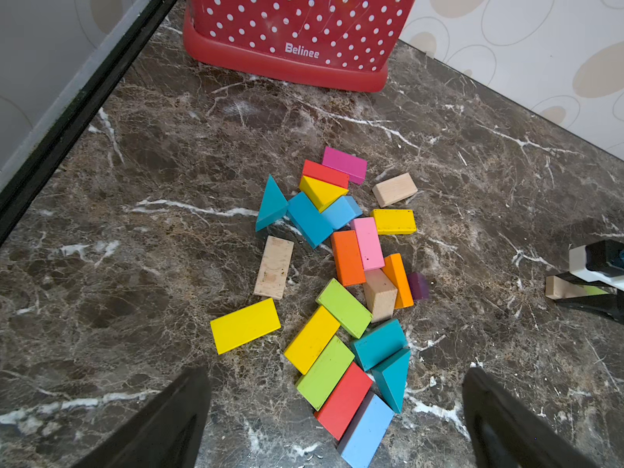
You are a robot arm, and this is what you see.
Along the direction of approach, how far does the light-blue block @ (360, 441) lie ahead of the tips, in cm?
7.9 cm forward.
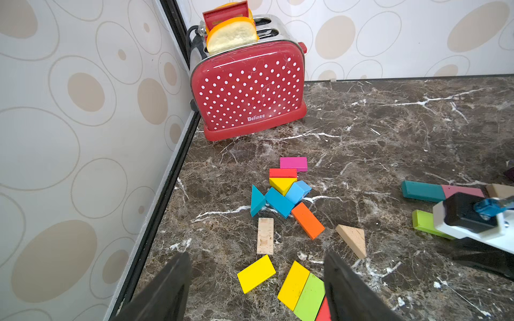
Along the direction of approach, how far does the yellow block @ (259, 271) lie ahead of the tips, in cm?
12.8 cm forward.
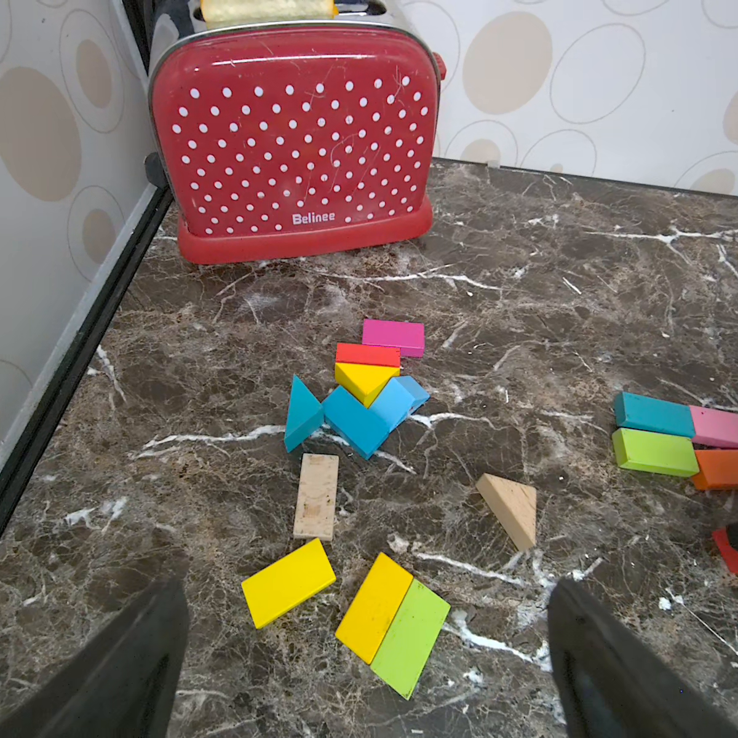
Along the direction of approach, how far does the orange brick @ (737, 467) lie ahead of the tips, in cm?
21.1 cm forward.
